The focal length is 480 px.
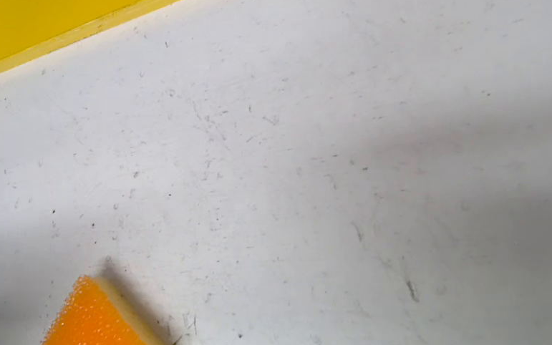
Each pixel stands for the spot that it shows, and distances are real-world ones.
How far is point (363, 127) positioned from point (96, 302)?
6.33 inches

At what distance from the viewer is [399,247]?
205 millimetres

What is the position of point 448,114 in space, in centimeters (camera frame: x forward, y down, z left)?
(21.0, -2.3, -7.3)

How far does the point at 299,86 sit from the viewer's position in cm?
24.7

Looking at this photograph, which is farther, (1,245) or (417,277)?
(1,245)

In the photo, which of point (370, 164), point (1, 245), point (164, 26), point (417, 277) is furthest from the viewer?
point (1, 245)

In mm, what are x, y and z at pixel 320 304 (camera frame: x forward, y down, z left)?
(214, 54, -19)

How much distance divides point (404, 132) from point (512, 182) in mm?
47

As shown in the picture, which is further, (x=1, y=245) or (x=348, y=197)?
(x=1, y=245)

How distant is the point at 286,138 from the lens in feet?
0.799

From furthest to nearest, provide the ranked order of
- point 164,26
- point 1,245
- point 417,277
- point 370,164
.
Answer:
point 1,245
point 164,26
point 370,164
point 417,277

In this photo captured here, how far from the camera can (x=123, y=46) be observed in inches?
12.56

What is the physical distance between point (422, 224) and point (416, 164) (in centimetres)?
2.4

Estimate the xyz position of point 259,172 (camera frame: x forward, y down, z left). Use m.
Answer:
(0.245, 0.000, 0.009)

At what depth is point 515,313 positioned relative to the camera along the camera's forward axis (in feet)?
0.592

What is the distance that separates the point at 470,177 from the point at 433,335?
0.060 m

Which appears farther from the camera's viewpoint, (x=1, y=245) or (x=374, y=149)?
(x=1, y=245)

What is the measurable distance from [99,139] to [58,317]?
10.4 cm

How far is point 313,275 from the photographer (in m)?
0.219

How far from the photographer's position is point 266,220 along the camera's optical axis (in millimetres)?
237

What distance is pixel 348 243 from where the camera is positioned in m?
0.215

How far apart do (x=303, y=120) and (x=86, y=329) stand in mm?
151

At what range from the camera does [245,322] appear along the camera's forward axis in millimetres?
228
